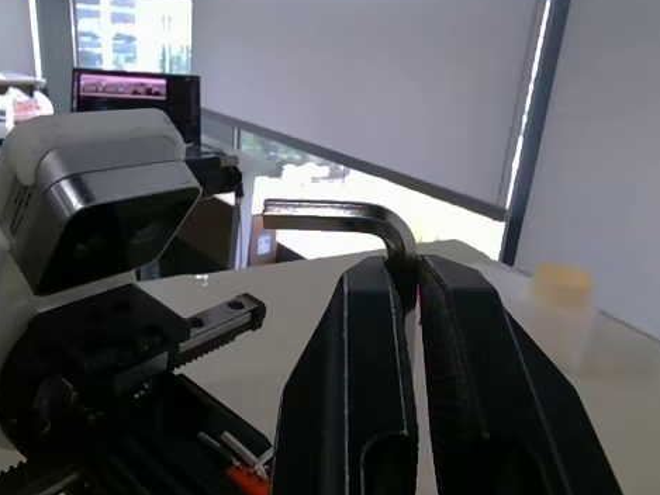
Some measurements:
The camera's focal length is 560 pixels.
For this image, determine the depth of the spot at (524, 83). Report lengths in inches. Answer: 36.3 in
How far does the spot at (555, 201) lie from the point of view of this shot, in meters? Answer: 0.919 m
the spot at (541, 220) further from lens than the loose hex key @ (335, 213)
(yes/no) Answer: yes
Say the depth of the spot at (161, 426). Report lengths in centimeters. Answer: 14.8 cm
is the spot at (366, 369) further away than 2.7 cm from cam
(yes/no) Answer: yes
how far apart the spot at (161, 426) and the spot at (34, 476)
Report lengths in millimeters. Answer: 38 mm
